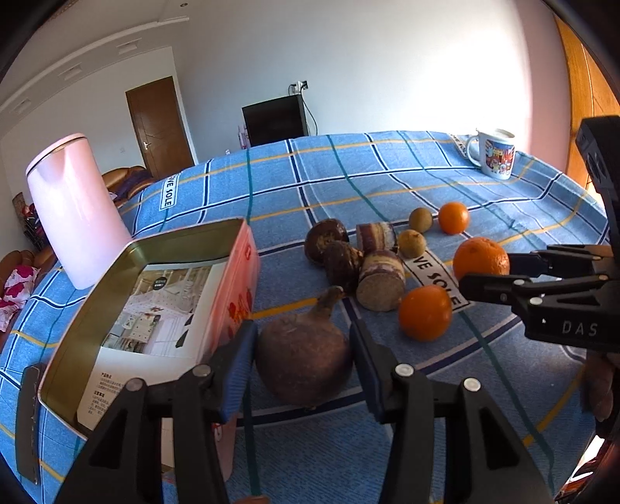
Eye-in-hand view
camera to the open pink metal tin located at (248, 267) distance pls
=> The range from the camera to the open pink metal tin located at (248, 267) is 17.8 centimetres.
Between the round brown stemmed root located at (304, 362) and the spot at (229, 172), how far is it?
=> A string stretched from the spot at (229, 172) to the round brown stemmed root located at (304, 362) would measure 37.2 centimetres.
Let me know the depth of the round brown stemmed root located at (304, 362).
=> The scene depth at the round brown stemmed root located at (304, 362) is 9.0 centimetres.
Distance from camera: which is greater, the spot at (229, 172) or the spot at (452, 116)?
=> In terms of distance to the camera, between the spot at (229, 172) and the spot at (452, 116) the larger belongs to the spot at (452, 116).
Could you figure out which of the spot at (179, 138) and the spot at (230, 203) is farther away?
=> Of the spot at (179, 138) and the spot at (230, 203), the camera is farther from the spot at (179, 138).
